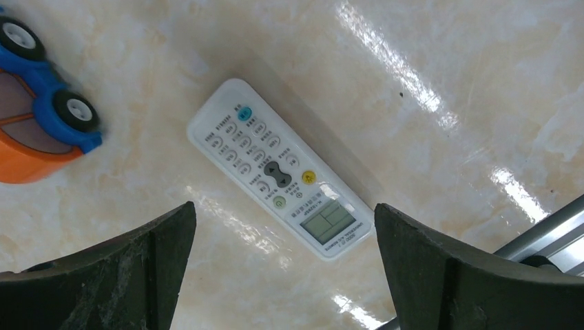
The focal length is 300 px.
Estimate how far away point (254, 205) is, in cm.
21.6
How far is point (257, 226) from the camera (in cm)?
22.3
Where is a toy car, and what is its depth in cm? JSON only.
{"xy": [49, 119], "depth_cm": 16.6}
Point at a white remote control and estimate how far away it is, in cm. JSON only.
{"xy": [237, 130], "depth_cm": 17.4}
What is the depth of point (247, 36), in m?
0.175
